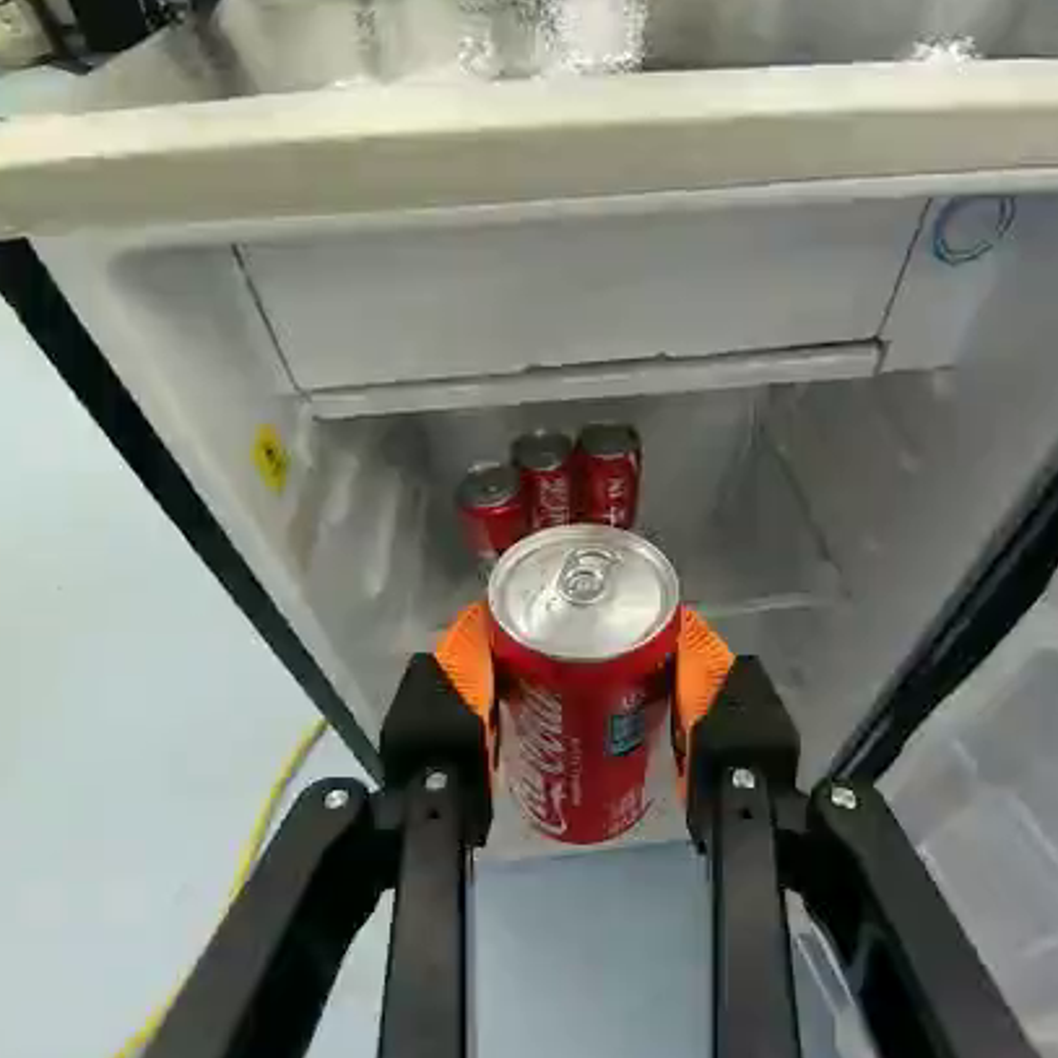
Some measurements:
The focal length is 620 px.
Q: So how far away from us is the fridge in this picture? A rough figure will do.
A: 19 cm
Q: The upright red can — depth? A rough figure will do.
A: 15 cm
Q: How wide is the upright red can, so I know how far to open the claw? A rough figure will do.
A: 4 cm
